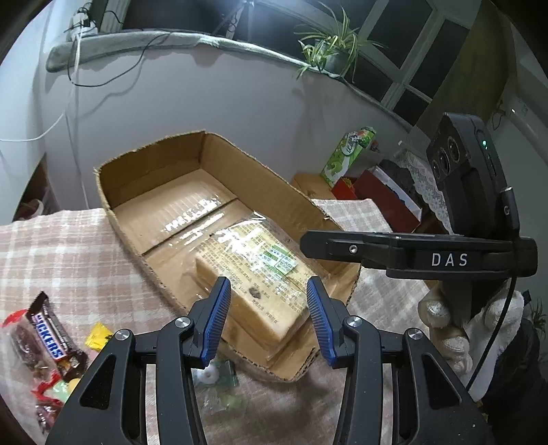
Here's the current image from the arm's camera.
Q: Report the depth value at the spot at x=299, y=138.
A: about 0.734 m
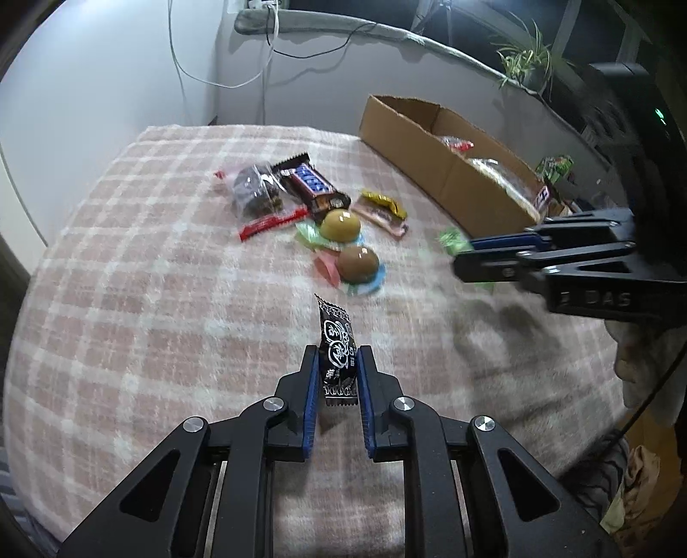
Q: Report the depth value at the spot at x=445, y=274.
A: about 0.198 m
